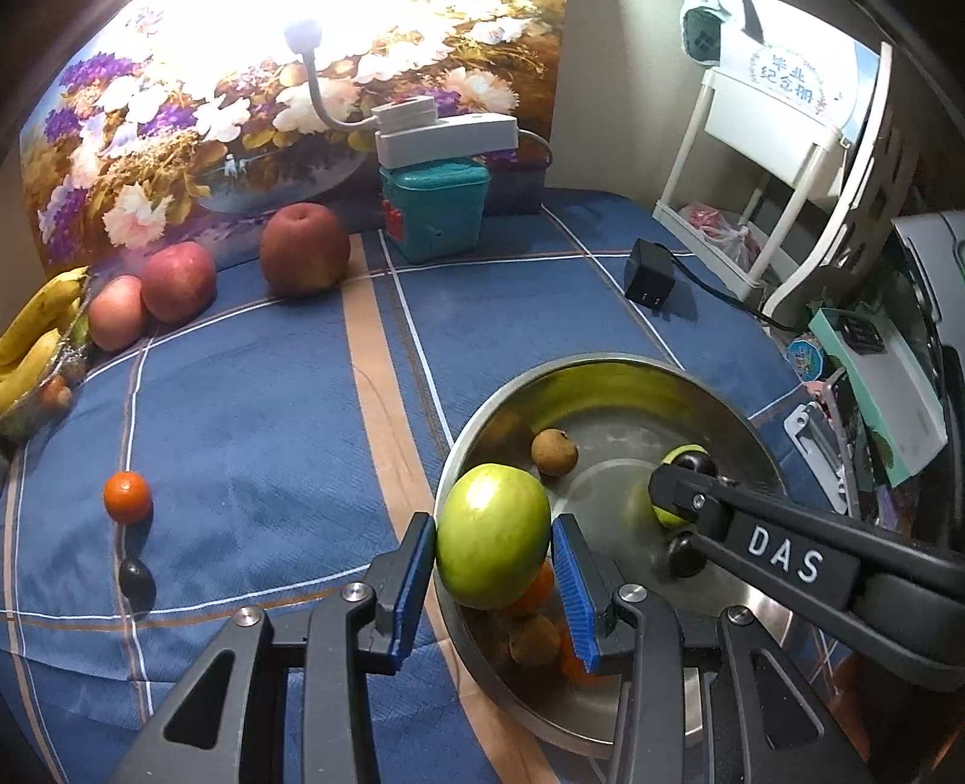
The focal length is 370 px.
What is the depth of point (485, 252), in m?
0.32
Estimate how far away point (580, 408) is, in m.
0.23
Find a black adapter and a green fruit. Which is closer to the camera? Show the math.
Black adapter: pixel (648, 276), depth ~ 28.9 cm
Green fruit: pixel (494, 521), depth ~ 10.9 cm
Comparison: 10.9 < 28.9
Answer: green fruit
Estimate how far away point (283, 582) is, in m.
0.16
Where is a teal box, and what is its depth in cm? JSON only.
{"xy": [433, 202], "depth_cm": 25.5}
